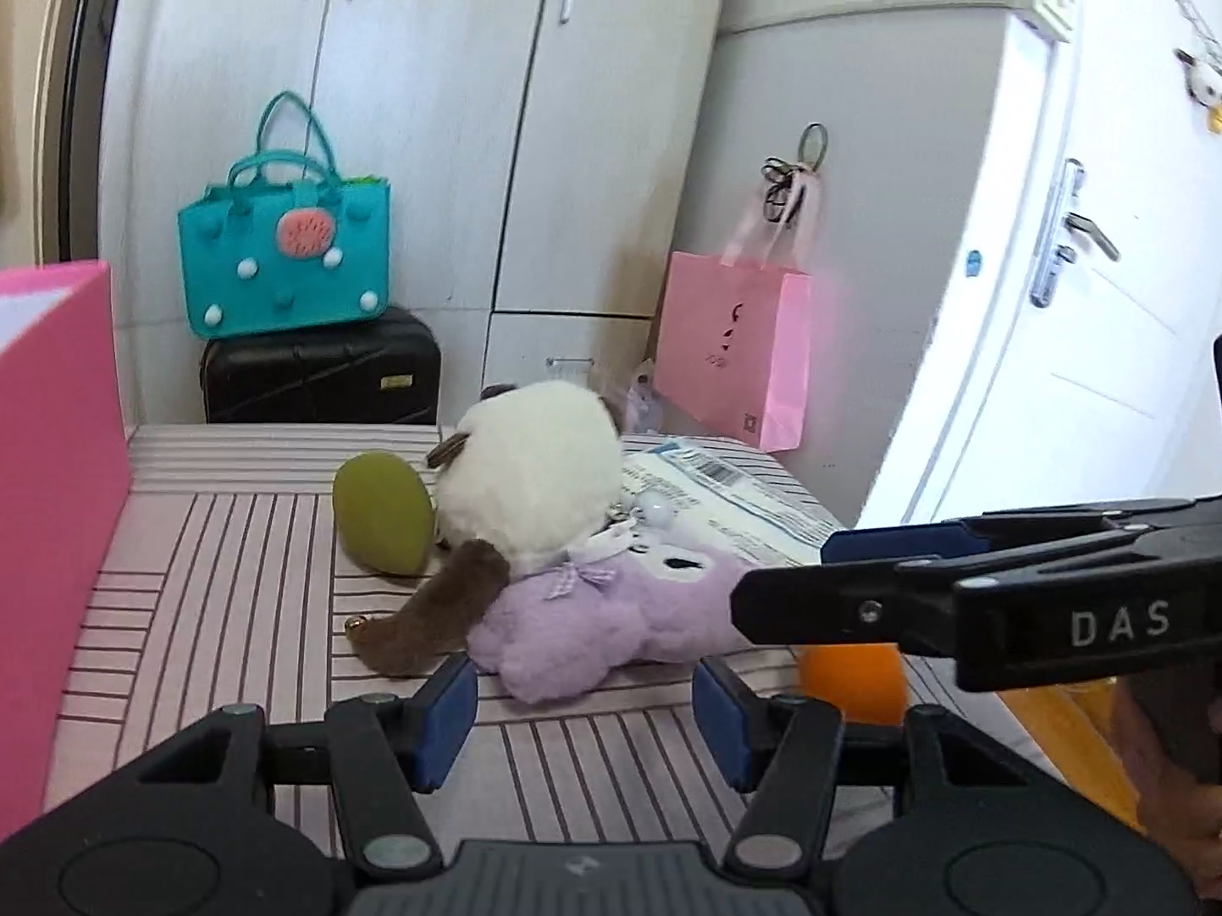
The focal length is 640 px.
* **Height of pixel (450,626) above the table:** 2 cm
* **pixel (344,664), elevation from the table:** 0 cm
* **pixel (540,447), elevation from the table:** 6 cm
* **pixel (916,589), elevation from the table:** 10 cm
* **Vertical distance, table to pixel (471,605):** 2 cm
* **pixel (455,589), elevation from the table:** 3 cm
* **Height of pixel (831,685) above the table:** 2 cm
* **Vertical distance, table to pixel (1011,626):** 11 cm
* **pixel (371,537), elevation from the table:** 2 cm
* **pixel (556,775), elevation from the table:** 0 cm
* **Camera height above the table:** 16 cm
